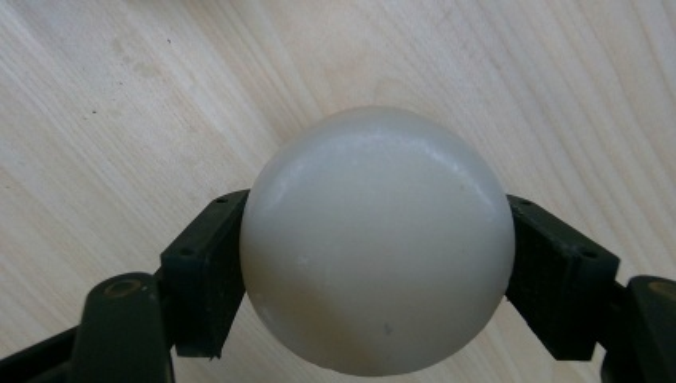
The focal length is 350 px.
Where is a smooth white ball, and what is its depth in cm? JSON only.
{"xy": [377, 241], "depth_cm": 7.4}
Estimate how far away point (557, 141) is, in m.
0.157
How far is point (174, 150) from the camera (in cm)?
14.7
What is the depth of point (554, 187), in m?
0.162
